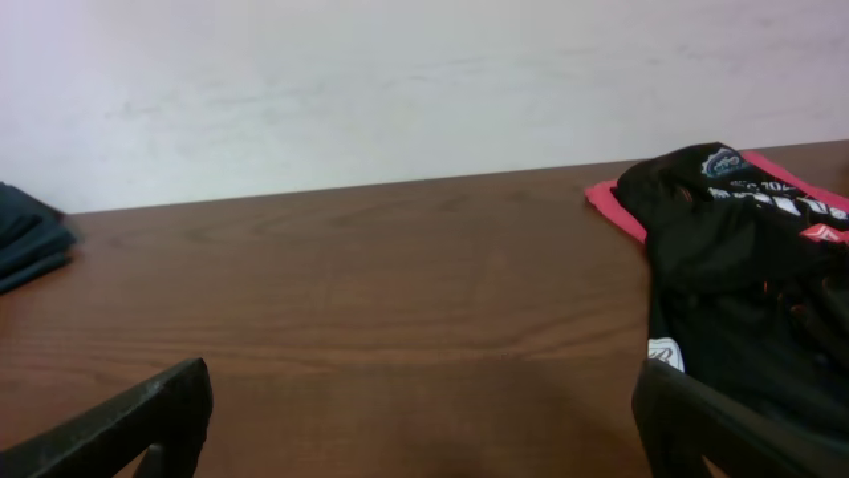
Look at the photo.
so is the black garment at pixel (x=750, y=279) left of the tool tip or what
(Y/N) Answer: N
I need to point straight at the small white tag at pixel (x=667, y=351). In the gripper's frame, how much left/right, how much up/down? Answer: Shift 169 millimeters to the right and 122 millimeters down.
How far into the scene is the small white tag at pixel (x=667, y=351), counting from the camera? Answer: I'd say 294 millimeters.
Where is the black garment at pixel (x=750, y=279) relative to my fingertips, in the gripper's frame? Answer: In the end effector's own frame, reaching the black garment at pixel (x=750, y=279) takes a move of 248 millimeters to the right, 92 millimeters down and 211 millimeters forward.
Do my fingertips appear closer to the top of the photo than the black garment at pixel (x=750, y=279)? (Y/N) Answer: N.
